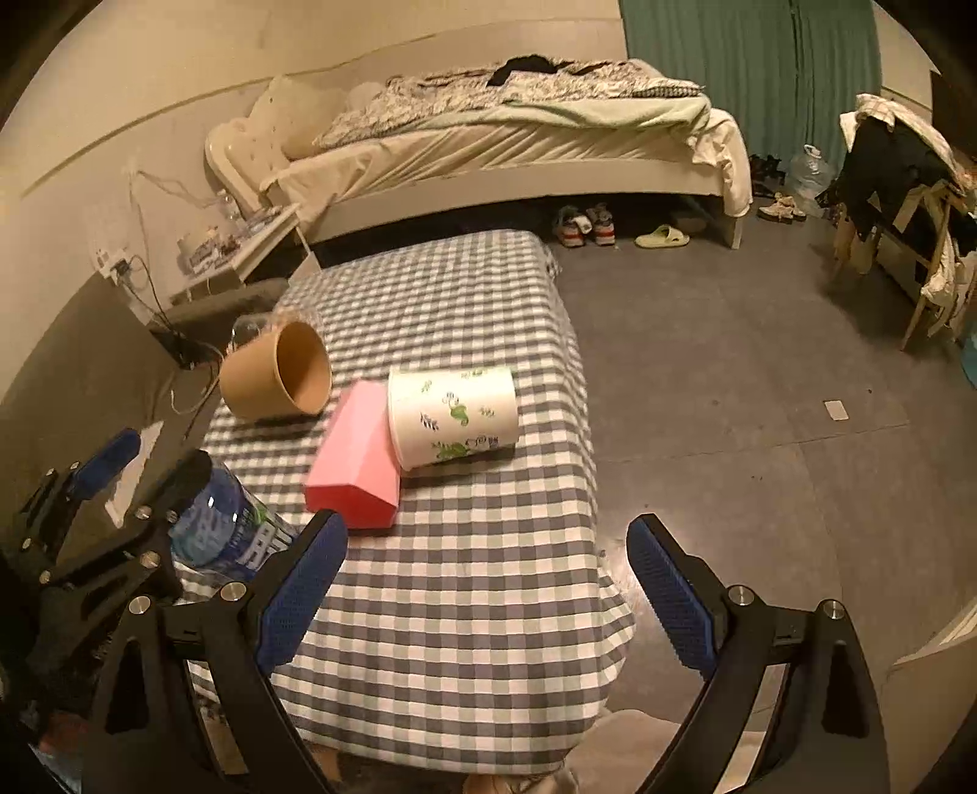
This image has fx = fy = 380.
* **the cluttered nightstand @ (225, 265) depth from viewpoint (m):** 0.89
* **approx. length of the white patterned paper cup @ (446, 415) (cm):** 8
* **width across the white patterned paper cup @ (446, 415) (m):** 0.06
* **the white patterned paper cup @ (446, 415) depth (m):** 0.23
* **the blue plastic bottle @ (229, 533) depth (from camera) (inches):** 7
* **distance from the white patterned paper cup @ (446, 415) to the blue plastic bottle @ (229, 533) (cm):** 15
